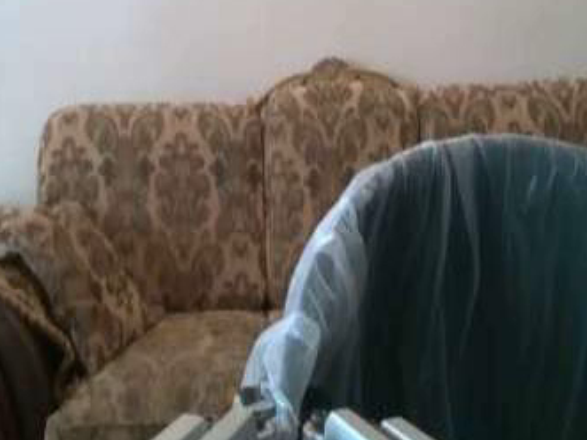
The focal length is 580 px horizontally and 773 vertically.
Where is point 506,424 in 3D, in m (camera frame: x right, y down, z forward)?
(0.095, 0.069, 0.268)

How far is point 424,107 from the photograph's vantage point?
6.550 ft

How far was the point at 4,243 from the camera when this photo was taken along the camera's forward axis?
57.53 inches

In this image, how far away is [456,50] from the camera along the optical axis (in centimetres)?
224.2

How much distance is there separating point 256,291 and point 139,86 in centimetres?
76.7

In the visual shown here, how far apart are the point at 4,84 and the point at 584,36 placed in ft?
7.274

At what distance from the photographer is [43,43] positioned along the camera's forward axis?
2.092 m

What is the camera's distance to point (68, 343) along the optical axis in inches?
54.38

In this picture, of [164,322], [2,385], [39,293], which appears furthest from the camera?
[164,322]

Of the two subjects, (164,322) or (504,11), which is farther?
(504,11)

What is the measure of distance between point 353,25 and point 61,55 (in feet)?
3.635

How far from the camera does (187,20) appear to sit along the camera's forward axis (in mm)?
2137

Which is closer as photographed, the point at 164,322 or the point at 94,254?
the point at 94,254

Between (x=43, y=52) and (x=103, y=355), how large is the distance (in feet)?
3.556

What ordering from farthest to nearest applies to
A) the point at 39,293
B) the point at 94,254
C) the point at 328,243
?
1. the point at 94,254
2. the point at 39,293
3. the point at 328,243

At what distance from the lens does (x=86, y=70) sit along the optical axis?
211.7 centimetres

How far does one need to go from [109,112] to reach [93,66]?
314 millimetres

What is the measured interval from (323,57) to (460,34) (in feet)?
1.728

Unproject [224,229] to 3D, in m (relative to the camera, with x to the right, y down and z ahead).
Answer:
(-0.233, 0.023, 1.887)

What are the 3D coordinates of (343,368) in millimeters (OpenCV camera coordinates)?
(17, 40, 210)

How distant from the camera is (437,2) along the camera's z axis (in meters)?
2.220

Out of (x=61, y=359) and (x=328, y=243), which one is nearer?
(x=328, y=243)

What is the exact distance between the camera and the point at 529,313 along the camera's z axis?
261mm
